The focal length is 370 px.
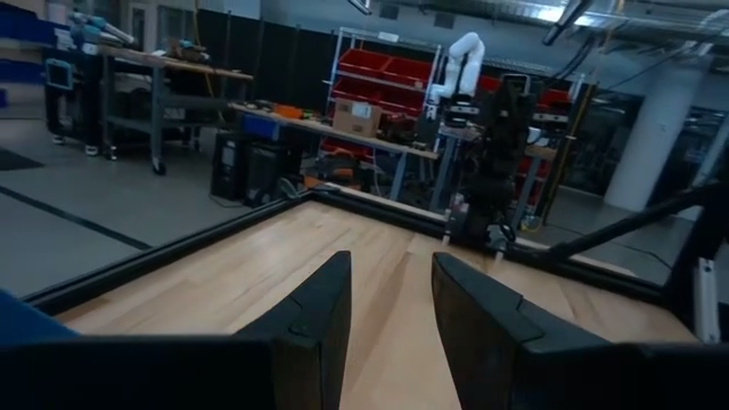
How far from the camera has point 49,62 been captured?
328.4 cm

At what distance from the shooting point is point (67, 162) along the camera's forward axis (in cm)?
307.8

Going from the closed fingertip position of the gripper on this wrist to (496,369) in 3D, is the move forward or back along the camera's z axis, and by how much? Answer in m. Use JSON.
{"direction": "back", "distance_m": 0.041}

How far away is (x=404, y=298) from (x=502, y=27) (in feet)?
17.386

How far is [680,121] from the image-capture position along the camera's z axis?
4554mm

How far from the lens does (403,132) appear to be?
2.955 m

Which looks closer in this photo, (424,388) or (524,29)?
(424,388)

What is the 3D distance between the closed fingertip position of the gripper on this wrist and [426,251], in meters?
0.582

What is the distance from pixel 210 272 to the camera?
460mm

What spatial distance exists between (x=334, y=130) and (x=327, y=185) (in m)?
2.015

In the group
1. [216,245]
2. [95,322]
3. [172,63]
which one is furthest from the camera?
[172,63]

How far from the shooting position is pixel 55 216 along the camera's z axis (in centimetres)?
217.7

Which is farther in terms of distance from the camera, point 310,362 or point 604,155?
point 604,155

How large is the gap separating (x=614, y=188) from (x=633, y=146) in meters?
0.583

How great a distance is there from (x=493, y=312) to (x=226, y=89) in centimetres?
454.6

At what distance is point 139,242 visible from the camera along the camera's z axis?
212.1cm

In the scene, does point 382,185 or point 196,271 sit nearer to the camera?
point 196,271

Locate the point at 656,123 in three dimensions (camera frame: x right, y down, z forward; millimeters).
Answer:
(3683, -1081, 4637)

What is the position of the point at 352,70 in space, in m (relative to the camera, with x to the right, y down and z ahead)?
(-0.165, -1.571, 4.177)

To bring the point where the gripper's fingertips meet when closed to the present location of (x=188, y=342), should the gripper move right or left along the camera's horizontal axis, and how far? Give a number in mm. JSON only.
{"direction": "left", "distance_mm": 27}

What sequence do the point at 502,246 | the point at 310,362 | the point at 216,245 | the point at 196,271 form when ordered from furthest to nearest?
the point at 502,246, the point at 216,245, the point at 196,271, the point at 310,362

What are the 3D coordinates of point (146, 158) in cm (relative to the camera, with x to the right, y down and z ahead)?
(-217.3, -48.9, 360.5)

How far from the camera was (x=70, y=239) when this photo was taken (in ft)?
6.525

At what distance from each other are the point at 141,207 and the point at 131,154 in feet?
4.365

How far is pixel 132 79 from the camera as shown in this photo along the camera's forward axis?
136.68 inches

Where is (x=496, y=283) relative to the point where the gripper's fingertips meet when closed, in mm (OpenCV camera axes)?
(20, -2, -24)

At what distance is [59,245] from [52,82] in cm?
231.8
